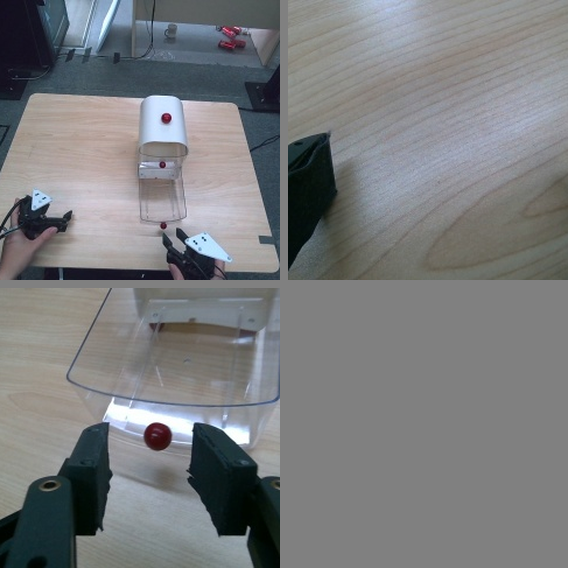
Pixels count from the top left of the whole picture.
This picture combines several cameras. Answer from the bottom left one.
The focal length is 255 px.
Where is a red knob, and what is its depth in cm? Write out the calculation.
Pixel: (158, 435)
Edge pixels: (144, 436), (172, 436)
Apparent span = 172 - 144 = 28 px
Actual span ≈ 1.7 cm
Depth = focal length × actual span / apparent span = 255 × 1.7 / 28 = 15.5 cm
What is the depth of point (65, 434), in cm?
21.2
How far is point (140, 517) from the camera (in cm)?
16.0
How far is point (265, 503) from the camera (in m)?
0.064
